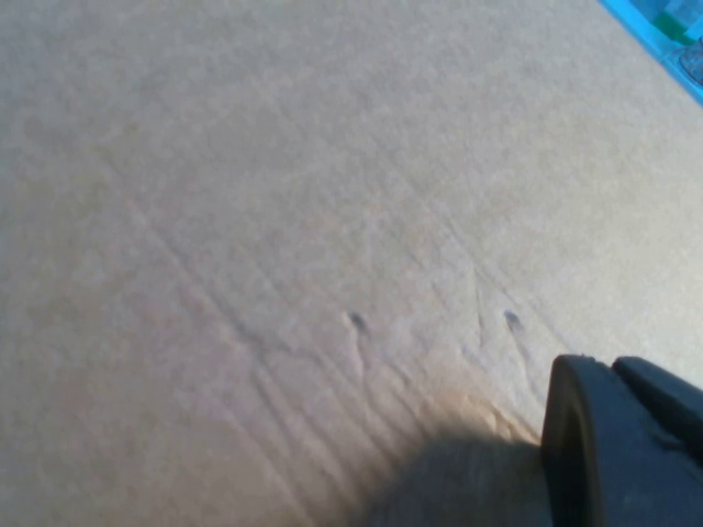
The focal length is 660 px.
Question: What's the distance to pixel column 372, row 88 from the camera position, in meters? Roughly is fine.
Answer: Around 0.16 m

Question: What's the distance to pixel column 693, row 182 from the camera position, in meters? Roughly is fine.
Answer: Around 0.22 m

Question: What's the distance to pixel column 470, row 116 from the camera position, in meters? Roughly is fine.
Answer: Around 0.18 m

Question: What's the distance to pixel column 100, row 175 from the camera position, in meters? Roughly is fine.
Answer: Around 0.11 m

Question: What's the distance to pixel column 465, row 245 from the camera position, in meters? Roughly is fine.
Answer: Around 0.15 m

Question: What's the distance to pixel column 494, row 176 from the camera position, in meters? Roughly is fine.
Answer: Around 0.17 m

